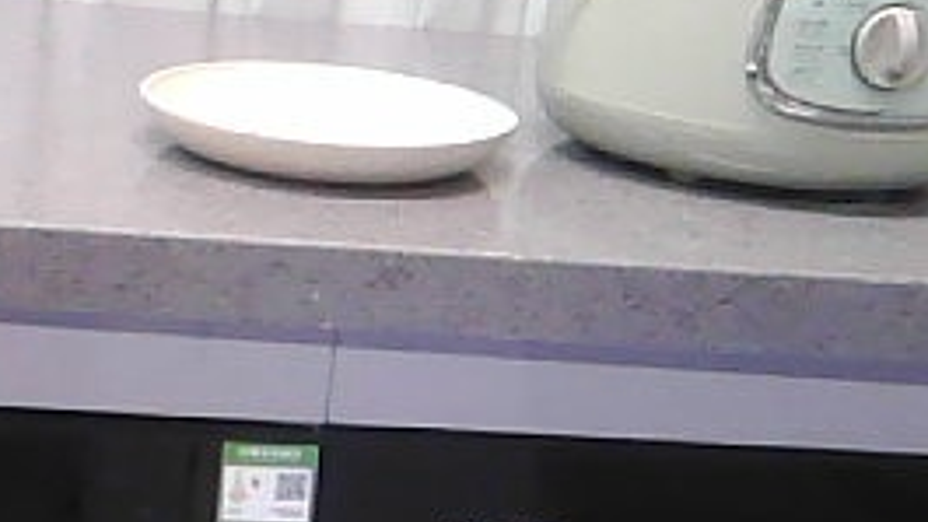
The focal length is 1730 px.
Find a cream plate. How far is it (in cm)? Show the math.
Location: (327, 145)
Edges: (154, 114), (511, 132)
Size in the image = √((511 - 154)² + (132 - 114)²) = 357 px
Physical size ≈ 17.8 cm
Distance from the camera = focal length × physical size / size in the image = 1730 × 17.8 / 357 = 86.3 cm
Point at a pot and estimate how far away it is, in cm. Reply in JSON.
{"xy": [747, 50], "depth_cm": 84.6}
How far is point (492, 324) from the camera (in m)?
0.771
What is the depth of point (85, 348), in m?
0.774
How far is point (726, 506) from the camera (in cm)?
81.9
